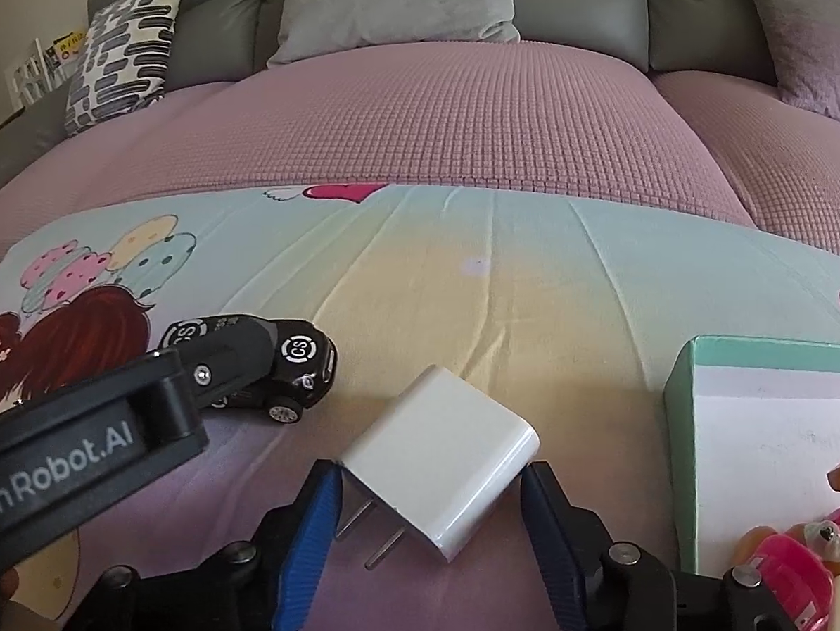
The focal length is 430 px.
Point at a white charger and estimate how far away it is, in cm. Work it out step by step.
Position in the image: (444, 448)
Edges: (366, 431), (480, 521)
Apparent span = √((480 − 366)² + (521 − 431)²) = 145 px
True span ≈ 3.9 cm
Depth = focal length × true span / apparent span = 430 × 3.9 / 145 = 11.6 cm
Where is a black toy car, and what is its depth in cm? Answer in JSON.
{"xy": [303, 356], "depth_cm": 13.9}
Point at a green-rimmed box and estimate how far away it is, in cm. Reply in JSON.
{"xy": [764, 417], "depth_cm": 12.2}
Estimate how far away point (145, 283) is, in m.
0.211
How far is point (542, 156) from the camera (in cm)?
27.7
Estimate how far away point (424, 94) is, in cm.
36.3
